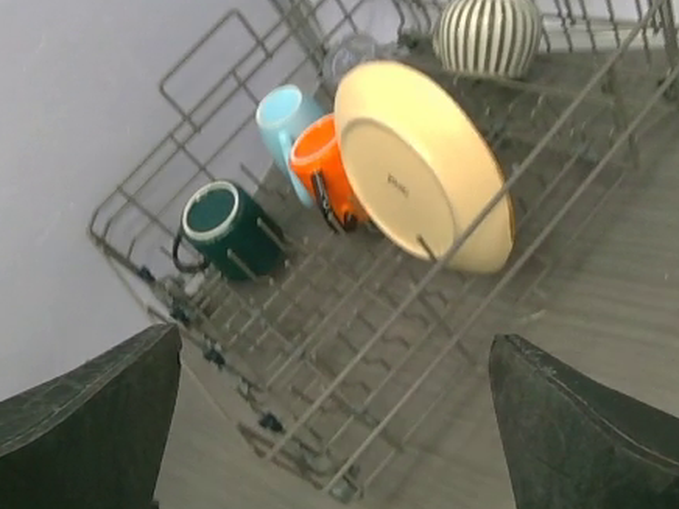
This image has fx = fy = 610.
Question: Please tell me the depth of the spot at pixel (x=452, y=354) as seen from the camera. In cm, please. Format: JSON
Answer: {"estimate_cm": 55.6}

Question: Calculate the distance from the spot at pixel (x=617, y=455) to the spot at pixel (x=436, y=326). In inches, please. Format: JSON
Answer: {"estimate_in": 19.8}

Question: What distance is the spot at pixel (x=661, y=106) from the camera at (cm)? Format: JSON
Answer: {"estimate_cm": 58.7}

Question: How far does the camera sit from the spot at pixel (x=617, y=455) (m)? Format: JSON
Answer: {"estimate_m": 0.080}

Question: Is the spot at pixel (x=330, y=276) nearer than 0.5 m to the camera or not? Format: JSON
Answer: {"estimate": false}

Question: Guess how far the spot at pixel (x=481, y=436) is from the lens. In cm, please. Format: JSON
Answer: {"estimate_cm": 50.2}

